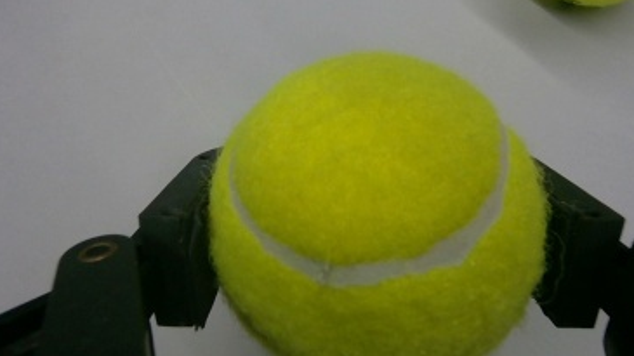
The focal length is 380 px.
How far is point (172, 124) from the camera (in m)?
0.16
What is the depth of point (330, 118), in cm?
7.0
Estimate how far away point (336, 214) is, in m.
0.06
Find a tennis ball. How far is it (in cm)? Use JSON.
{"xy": [377, 193], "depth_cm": 6.3}
